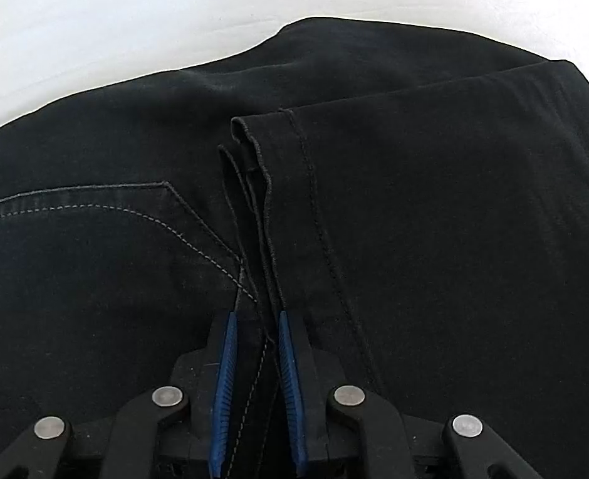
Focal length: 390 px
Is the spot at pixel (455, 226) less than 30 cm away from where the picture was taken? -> Yes
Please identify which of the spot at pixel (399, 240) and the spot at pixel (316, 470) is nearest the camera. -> spot at pixel (316, 470)
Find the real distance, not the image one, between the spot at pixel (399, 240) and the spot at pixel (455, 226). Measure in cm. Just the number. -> 3.1
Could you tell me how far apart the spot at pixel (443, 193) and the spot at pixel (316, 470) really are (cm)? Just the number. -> 14.6
